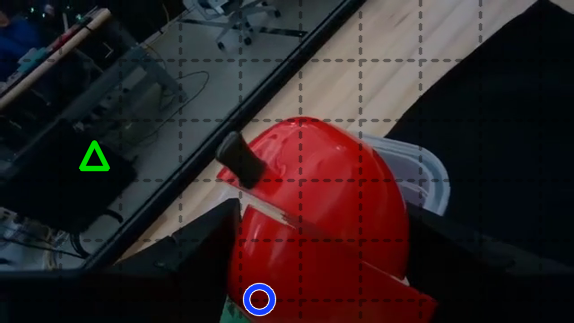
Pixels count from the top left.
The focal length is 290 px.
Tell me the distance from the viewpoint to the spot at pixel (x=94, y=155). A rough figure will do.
The camera sees the spot at pixel (x=94, y=155) at a depth of 203 centimeters.
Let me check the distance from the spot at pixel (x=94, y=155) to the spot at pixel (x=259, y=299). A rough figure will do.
A string stretched from the spot at pixel (x=94, y=155) to the spot at pixel (x=259, y=299) would measure 238 centimeters.
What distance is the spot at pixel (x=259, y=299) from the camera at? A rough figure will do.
From the lens, the spot at pixel (x=259, y=299) is about 7 centimeters away.
